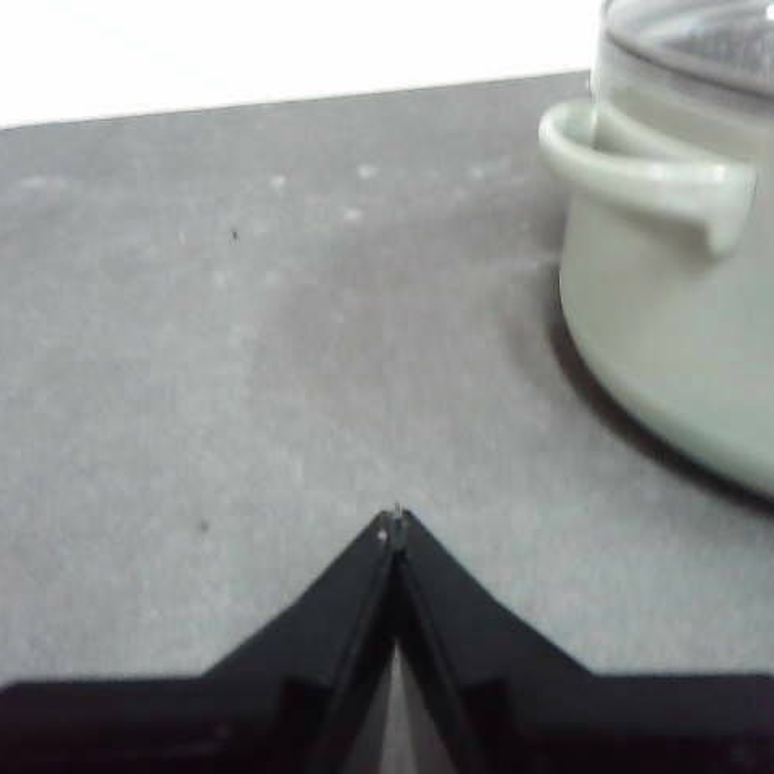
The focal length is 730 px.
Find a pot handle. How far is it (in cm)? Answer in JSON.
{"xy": [660, 176], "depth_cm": 19.6}
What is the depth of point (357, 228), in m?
0.462
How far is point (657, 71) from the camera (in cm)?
21.9
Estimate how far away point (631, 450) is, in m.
0.288
